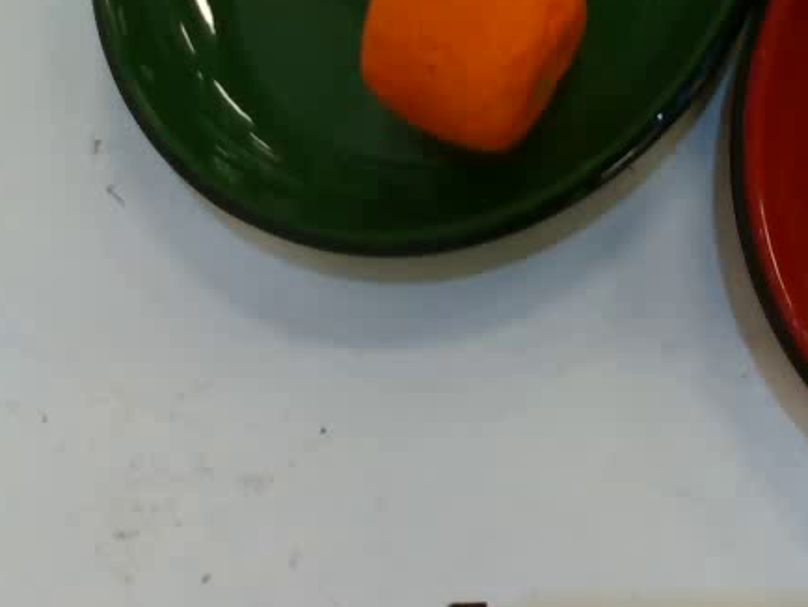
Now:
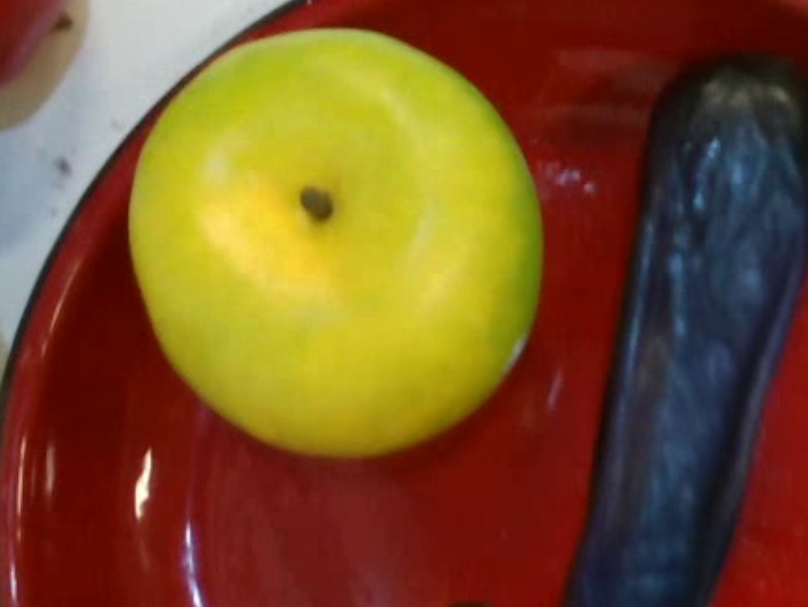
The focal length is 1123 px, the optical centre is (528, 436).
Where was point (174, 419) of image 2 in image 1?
out of view
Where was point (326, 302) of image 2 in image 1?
out of view
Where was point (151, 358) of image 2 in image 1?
out of view
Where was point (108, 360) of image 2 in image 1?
out of view
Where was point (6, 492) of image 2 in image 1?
out of view
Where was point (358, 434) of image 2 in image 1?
out of view
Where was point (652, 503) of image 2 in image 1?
out of view
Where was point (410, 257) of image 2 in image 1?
out of view
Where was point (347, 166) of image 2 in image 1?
out of view
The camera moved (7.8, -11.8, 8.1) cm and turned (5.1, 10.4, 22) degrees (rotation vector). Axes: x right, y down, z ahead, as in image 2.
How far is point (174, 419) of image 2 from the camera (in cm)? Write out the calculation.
Match in image 1: out of view, so can't triangulate
Depth ≈ 26.6 cm
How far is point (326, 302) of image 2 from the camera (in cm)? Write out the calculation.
Match in image 1: out of view, so can't triangulate
Depth ≈ 20.5 cm
